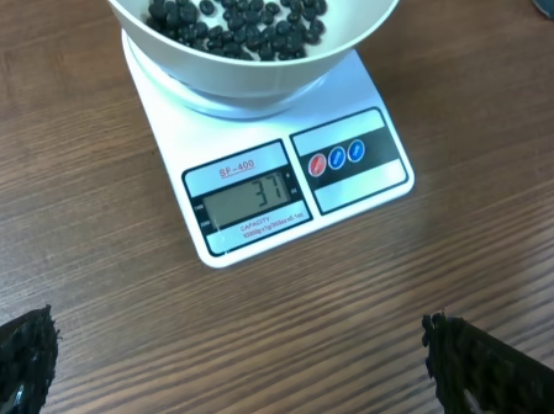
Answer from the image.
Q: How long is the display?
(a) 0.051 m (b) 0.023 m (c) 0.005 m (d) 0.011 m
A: a
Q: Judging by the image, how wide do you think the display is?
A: 0.020 m.
